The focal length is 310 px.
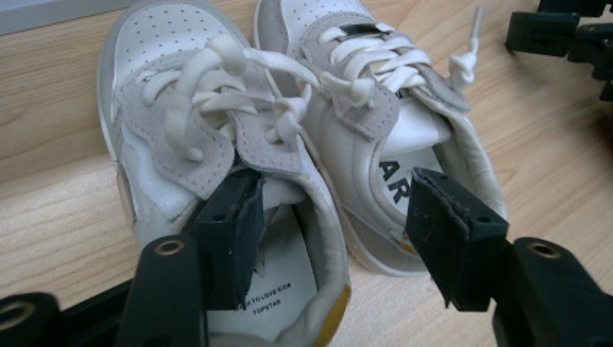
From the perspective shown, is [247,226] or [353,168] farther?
[353,168]

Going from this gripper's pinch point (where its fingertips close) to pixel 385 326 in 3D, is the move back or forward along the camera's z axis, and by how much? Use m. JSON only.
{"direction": "forward", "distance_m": 0.041}

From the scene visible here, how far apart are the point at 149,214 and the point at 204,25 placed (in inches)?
3.43

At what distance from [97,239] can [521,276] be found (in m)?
0.15

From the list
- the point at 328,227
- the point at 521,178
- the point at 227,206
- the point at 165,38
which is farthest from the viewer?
the point at 521,178

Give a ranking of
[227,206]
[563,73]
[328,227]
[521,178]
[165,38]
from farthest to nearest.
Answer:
1. [563,73]
2. [521,178]
3. [165,38]
4. [328,227]
5. [227,206]

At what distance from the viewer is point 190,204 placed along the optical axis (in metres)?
0.08

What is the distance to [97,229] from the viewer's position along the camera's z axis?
0.14m

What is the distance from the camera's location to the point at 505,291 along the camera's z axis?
0.07m

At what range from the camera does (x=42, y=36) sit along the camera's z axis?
0.15 m

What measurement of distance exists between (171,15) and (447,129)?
0.398 ft

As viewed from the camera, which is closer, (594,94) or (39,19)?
(39,19)

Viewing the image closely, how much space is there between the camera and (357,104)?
0.11 meters

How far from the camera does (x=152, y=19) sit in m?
0.12

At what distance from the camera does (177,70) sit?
0.346 feet

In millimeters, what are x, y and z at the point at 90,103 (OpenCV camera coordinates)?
(-103, -34, 148)

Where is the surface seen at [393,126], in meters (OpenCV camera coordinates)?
(0.030, -0.016, 0.109)

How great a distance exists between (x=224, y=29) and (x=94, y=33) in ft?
0.25

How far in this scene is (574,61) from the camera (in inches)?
7.72

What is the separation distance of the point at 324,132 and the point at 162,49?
0.07m

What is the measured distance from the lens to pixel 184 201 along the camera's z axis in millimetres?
76

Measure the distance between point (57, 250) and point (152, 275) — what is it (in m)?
0.11

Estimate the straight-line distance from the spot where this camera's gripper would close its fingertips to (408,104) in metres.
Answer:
0.05

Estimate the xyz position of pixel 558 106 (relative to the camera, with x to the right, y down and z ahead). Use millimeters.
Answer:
(185, -50, 229)

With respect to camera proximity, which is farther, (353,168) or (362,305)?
(362,305)

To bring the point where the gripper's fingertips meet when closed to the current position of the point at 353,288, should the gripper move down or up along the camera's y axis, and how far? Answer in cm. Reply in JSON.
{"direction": "down", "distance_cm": 4.9}

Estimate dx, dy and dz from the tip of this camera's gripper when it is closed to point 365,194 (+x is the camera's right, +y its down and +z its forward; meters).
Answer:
(0.012, 0.000, 0.002)
